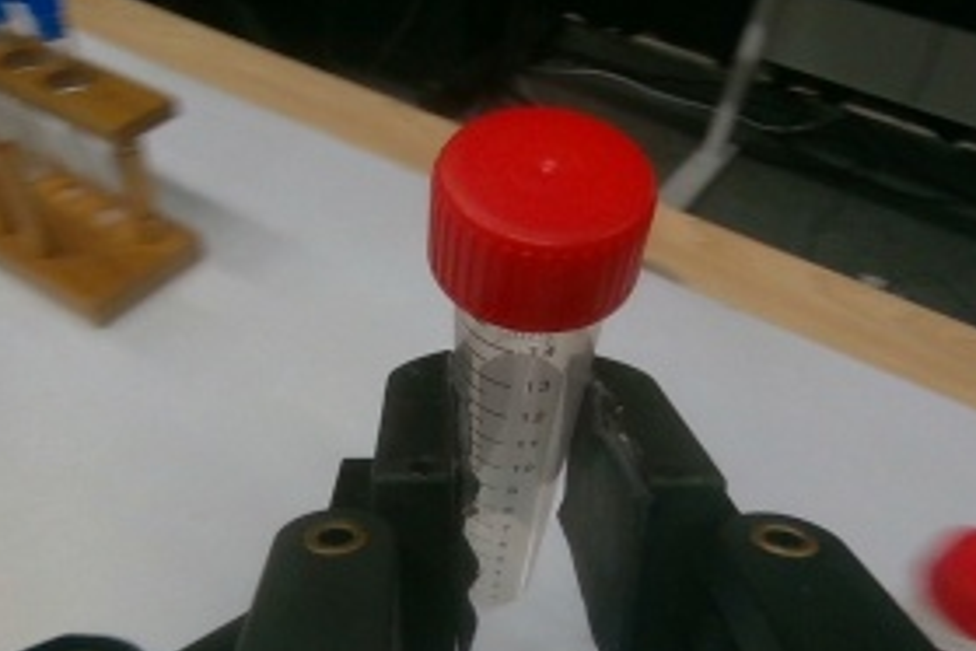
Q: Which is farther out, the wooden rack at pixel (78, 232) or the red cap at pixel (540, 180)?
A: The wooden rack.
Q: Exceeds 30mm in width: the red cap at pixel (540, 180)? (Y/N)
A: N.
